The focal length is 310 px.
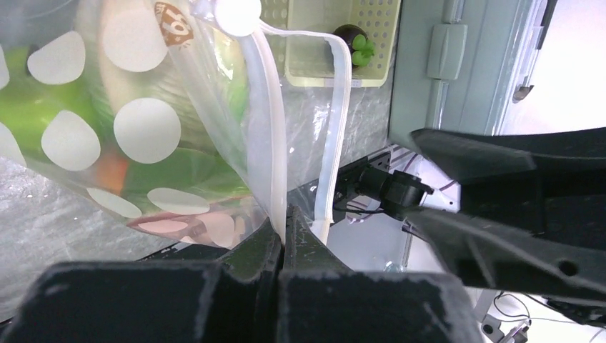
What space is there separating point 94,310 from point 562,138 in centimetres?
23.1

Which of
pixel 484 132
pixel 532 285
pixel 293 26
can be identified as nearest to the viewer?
pixel 532 285

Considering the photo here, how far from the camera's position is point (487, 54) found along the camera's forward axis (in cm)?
50.1

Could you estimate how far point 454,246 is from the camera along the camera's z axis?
0.180 m

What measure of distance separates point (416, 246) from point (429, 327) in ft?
3.774

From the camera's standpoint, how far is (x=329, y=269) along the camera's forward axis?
0.244 feet

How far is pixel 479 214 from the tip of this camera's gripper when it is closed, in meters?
0.144

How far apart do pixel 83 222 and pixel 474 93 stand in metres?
0.603

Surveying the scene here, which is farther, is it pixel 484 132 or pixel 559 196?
pixel 484 132

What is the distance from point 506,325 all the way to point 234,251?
37.59 inches

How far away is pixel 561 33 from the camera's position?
0.578 meters

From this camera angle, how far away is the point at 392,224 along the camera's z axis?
87.2 centimetres

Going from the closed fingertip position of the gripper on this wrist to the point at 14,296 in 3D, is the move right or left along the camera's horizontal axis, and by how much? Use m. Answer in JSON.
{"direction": "left", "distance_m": 0.272}

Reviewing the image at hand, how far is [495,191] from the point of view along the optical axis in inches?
8.35

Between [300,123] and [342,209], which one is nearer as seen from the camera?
[300,123]

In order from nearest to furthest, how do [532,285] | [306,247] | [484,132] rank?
[306,247], [532,285], [484,132]

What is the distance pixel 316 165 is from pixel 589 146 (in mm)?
402

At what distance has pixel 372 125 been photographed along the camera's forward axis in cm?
64.2

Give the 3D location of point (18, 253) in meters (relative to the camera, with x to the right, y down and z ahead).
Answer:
(-0.266, 0.075, 0.287)

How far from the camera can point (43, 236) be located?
0.972 feet

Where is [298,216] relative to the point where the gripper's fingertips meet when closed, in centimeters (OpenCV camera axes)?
(0.5, 0.0, -2.5)

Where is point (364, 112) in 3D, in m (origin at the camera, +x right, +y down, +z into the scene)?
(0.121, -0.119, 0.605)

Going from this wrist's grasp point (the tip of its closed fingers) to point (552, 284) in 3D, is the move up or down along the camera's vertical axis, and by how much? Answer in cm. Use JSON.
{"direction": "down", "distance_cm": 4.3}

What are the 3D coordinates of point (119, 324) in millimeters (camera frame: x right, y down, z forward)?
(-18, 15, 30)

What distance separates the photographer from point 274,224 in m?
0.112

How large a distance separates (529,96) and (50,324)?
0.799m

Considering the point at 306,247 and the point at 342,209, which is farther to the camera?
the point at 342,209
